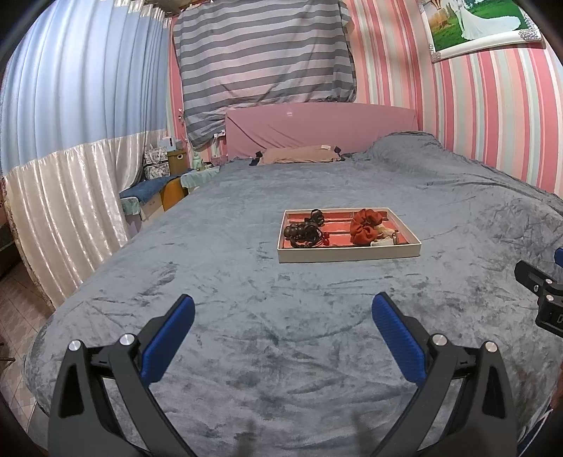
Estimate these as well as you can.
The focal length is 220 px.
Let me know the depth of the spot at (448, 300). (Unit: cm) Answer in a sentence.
It's roughly 29.8 centimetres from the lens.
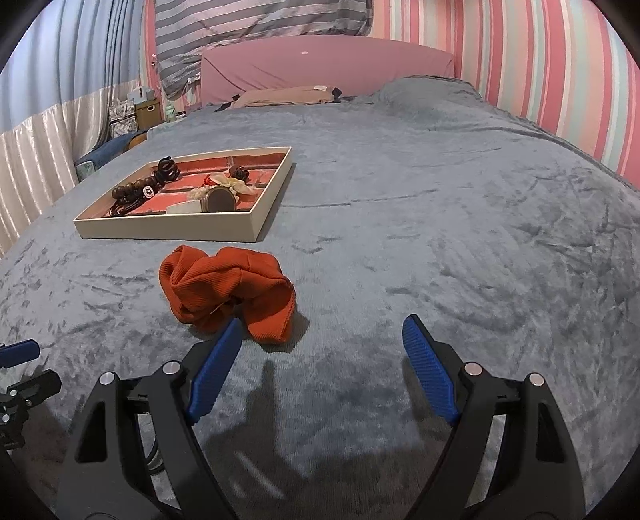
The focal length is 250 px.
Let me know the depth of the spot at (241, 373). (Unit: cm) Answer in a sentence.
It's roughly 14.0 centimetres from the lens.
